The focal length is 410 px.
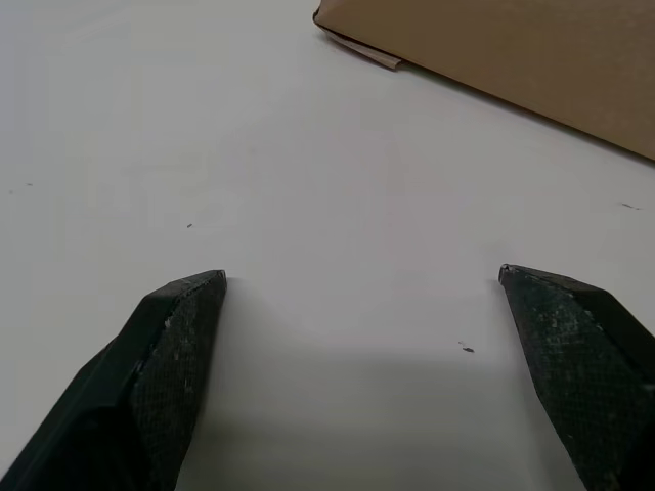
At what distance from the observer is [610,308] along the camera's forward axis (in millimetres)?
70

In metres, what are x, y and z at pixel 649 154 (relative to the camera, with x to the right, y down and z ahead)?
(0.113, -0.031, 0.138)

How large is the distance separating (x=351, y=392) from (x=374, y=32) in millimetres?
140

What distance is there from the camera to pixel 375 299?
4.07 inches

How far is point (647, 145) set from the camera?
0.448ft

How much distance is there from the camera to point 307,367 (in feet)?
0.307

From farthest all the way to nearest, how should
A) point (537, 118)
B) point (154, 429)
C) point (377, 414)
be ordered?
point (537, 118) → point (377, 414) → point (154, 429)

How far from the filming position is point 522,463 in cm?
8.4

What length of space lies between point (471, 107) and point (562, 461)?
0.122m

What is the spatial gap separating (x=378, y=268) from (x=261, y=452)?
5.2 cm

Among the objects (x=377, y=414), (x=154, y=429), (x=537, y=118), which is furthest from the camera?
(x=537, y=118)

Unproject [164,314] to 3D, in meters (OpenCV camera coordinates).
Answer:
(-0.028, 0.012, 0.071)

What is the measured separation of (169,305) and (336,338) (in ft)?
0.135

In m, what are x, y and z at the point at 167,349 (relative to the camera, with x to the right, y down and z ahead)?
(-0.027, 0.018, 0.069)

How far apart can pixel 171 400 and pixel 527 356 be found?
0.072m

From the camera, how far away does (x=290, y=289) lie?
105 mm

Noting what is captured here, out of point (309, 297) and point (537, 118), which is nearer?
point (309, 297)

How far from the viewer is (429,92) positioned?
159 millimetres

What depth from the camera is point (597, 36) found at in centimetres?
12.8

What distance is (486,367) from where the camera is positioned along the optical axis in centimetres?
9.4

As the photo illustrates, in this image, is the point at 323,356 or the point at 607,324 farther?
the point at 323,356

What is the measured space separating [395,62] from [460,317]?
11.2 cm
